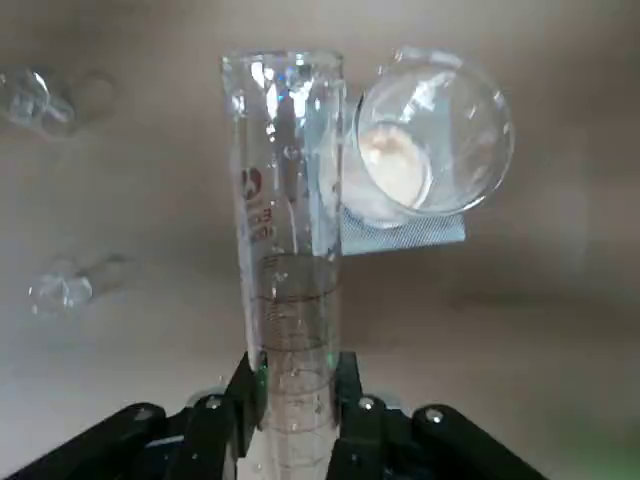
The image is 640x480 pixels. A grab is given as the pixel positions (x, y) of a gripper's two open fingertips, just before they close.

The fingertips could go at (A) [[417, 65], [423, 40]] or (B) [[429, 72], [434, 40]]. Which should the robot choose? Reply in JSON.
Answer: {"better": "B", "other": "misses"}

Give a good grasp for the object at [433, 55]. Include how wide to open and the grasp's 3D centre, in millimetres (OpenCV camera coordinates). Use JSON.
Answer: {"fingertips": [[445, 72], [446, 45]], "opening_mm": 34, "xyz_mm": [152, -229, 472]}

